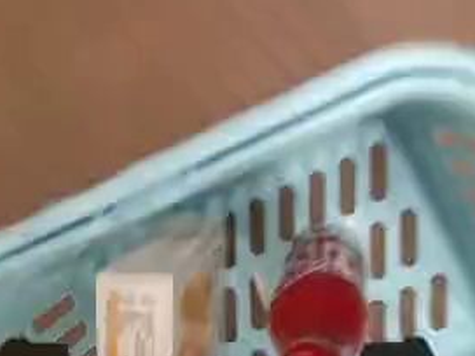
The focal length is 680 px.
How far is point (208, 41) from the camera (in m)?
0.448
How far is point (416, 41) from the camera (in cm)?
43.3
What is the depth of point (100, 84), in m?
0.459
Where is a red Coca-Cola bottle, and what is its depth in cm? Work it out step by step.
Pixel: (316, 311)
Endpoints: (269, 323), (365, 323)
Size in pixels = 365 - 269 = 96 px
True size ~ 4.6 cm
Distance from the camera = focal length * true size / size in pixels = 680 * 4.6 / 96 = 32.6 cm
